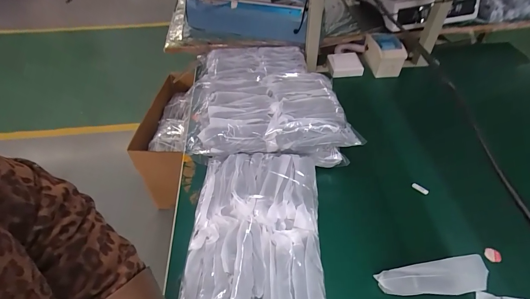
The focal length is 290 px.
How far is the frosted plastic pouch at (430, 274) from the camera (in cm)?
44.2
